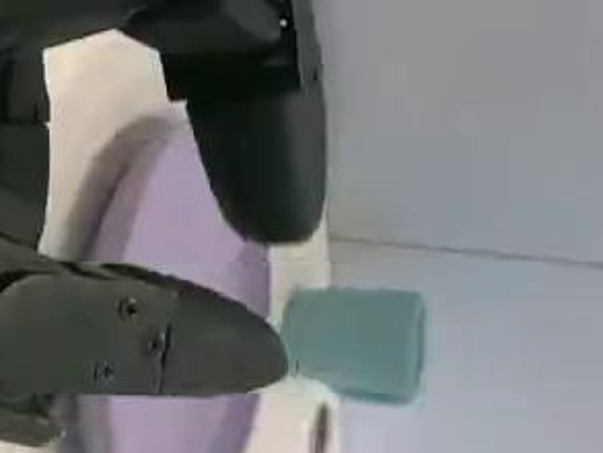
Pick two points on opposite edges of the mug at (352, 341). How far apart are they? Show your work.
Real size ≈ 8.8 cm
Edge pixels: (351, 399), (354, 290)
Size in the image = sqrt((354 - 351)^2 + (399 - 290)^2) = 109 px
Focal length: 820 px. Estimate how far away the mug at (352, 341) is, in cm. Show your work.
Depth = focal length * real size / size in the image = 820 * 8.8 / 109 = 66.2 cm
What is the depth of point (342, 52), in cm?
65.1
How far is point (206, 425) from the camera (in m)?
0.451
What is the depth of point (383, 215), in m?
0.715
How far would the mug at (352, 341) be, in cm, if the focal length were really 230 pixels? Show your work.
Depth = focal length * real size / size in the image = 230 * 8.8 / 109 = 18.6 cm
